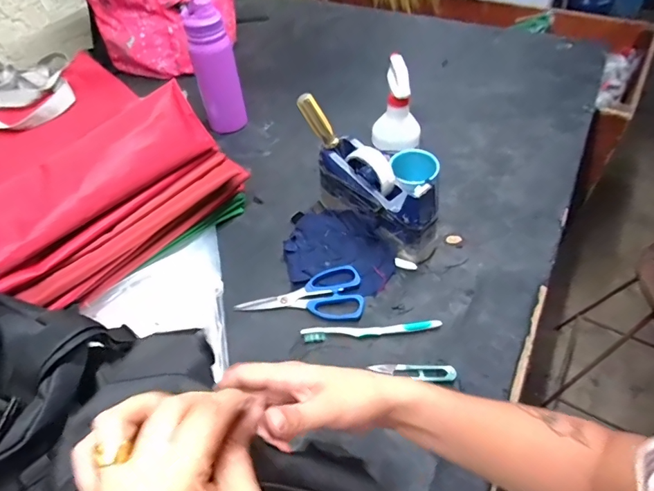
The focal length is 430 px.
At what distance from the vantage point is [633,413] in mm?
1263

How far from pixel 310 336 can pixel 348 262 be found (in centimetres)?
13.1

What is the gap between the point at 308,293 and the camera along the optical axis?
1.971 ft

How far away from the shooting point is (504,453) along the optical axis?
33.4 centimetres

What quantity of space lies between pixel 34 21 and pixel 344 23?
74.9cm

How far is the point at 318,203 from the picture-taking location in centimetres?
72.8

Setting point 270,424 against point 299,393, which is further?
point 299,393

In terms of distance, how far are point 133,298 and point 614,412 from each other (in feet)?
4.536

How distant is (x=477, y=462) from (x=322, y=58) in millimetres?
893

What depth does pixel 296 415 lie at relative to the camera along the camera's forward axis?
27.5 centimetres

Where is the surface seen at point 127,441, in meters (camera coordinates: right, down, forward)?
(-0.095, 0.093, 0.200)

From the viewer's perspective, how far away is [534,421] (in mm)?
347

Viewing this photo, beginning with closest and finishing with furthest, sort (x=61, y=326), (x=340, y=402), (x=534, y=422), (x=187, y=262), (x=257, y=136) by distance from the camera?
(x=340, y=402) → (x=534, y=422) → (x=61, y=326) → (x=187, y=262) → (x=257, y=136)

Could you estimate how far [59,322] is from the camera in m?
0.411

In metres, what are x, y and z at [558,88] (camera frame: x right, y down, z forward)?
(0.496, -0.334, 0.949)

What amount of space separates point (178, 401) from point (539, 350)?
1486 mm

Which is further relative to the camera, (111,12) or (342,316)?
(111,12)

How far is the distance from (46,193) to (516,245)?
654mm

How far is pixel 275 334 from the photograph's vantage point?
577mm

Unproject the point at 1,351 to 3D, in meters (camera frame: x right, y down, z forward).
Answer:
(-0.294, 0.096, 0.382)

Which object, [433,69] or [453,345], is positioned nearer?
[453,345]

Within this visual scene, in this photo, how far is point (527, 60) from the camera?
3.354 ft

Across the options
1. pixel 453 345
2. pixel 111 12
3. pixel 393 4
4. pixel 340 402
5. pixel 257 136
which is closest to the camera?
pixel 340 402
